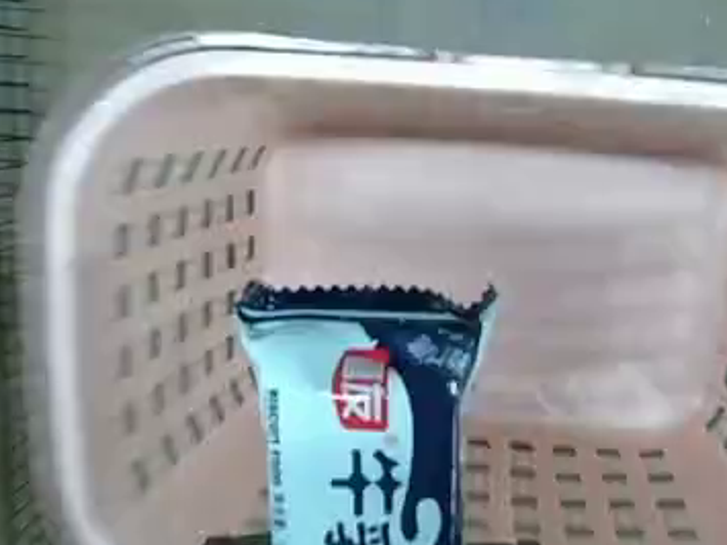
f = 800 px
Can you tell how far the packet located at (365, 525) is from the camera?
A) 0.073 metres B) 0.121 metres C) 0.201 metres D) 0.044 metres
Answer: B) 0.121 metres
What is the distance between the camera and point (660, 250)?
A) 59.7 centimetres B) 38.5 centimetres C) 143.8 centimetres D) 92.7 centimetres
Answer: B) 38.5 centimetres
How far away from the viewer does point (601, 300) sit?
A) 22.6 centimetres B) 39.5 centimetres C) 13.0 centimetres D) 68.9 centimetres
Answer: B) 39.5 centimetres
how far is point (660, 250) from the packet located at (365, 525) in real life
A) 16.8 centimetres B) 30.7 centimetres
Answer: B) 30.7 centimetres
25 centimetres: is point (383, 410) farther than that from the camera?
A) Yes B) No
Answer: B) No
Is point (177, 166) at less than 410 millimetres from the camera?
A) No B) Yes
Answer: B) Yes
